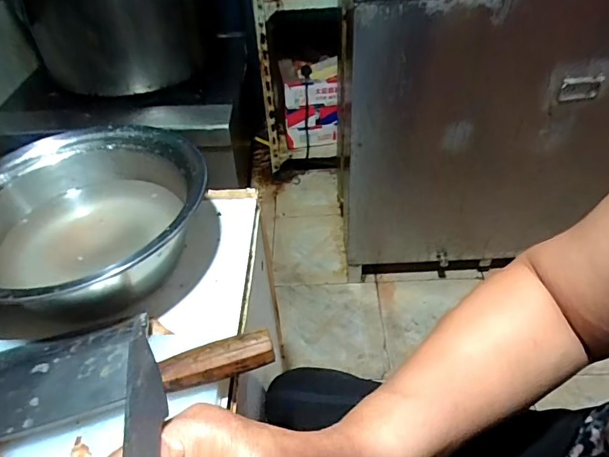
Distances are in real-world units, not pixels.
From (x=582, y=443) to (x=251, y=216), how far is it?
39.3 centimetres

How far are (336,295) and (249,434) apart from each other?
3.599 ft

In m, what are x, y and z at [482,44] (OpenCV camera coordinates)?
(0.359, -0.372, 0.925)

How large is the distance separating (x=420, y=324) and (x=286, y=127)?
0.820 m

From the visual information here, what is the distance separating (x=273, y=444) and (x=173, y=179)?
0.380 metres

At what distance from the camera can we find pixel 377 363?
1.093 meters

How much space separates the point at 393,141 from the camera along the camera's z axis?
97.4 centimetres

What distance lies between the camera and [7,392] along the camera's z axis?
356mm

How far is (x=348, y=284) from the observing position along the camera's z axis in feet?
4.334

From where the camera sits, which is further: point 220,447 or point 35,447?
point 35,447

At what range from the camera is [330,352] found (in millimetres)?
1124

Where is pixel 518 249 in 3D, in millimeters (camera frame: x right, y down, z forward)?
(588, 57, 1261)

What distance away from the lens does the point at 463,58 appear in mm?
929

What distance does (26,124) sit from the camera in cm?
124.1

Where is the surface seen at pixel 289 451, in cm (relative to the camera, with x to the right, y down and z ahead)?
(-0.7, 10.3, 20.8)

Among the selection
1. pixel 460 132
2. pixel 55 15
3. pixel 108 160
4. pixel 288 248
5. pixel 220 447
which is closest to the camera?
pixel 220 447

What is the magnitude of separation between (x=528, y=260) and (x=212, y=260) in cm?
31.9

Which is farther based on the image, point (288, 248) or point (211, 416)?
point (288, 248)

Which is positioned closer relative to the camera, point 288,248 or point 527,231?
point 527,231

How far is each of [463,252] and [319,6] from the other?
3.137 ft

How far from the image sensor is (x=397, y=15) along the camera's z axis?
2.866 feet

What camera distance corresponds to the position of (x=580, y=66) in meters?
0.959

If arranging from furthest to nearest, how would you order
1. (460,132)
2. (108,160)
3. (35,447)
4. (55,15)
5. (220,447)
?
(55,15) → (460,132) → (108,160) → (35,447) → (220,447)
